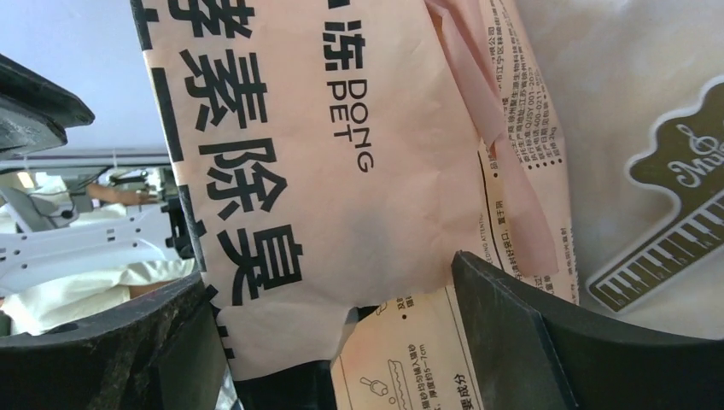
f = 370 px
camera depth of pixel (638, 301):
16 cm
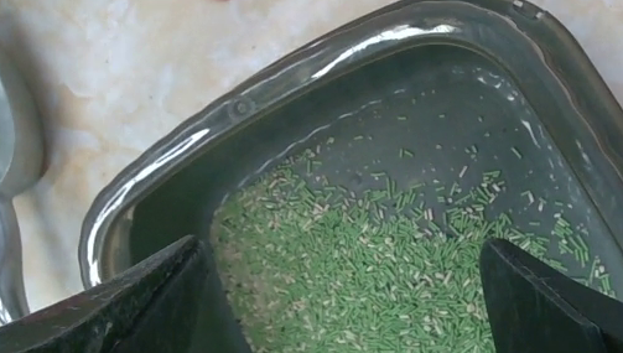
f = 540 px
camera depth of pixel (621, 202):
18 cm
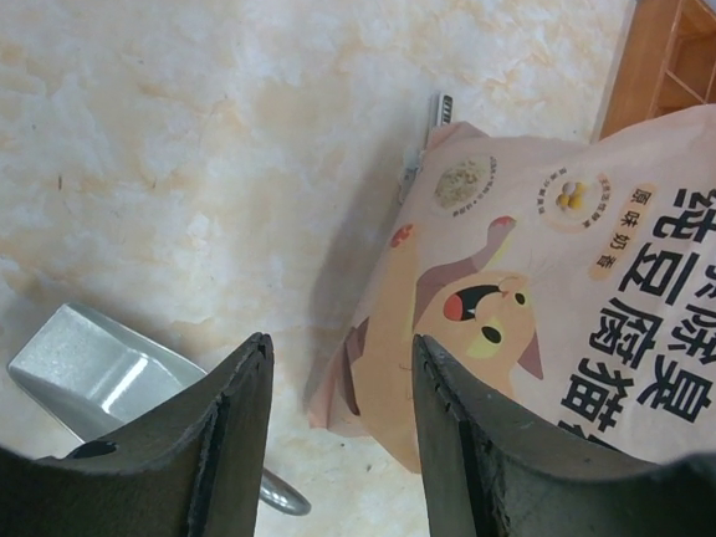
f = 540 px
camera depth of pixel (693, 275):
23 cm
